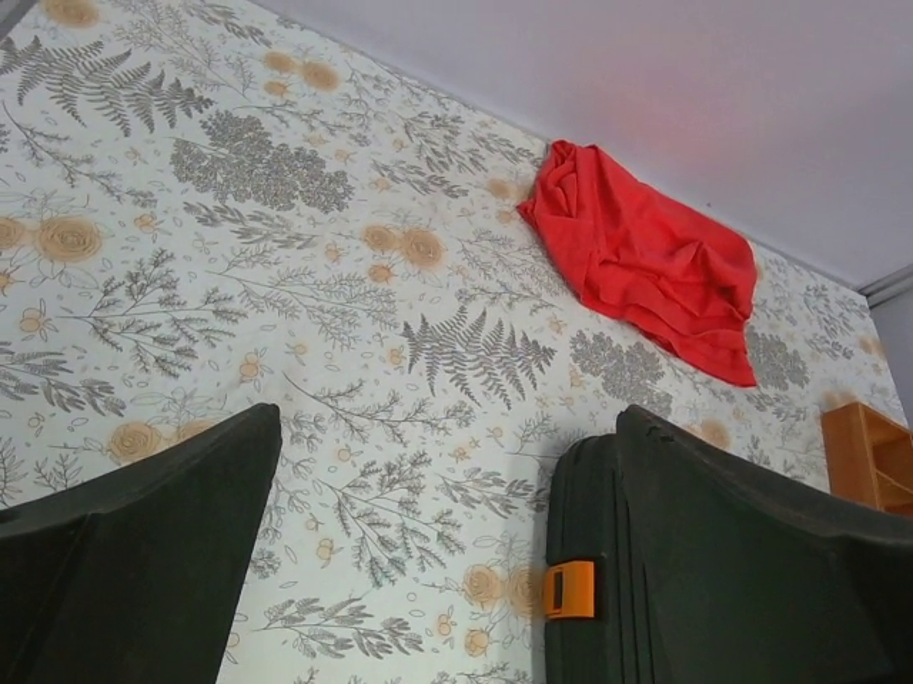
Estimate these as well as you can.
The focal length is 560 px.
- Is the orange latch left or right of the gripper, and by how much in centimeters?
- Right: 7.9 centimetres.
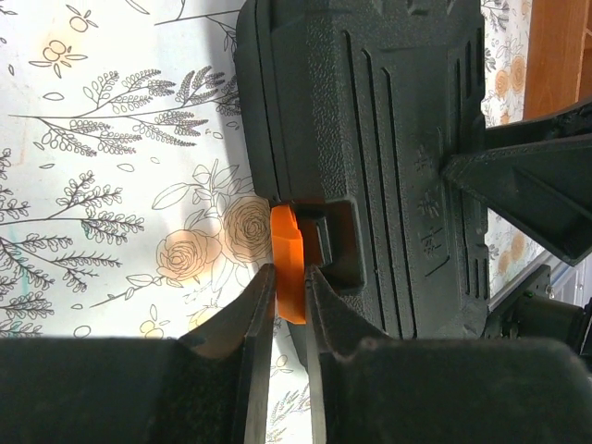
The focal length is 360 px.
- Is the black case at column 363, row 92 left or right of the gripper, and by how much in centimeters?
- Right: 3.1 centimetres.
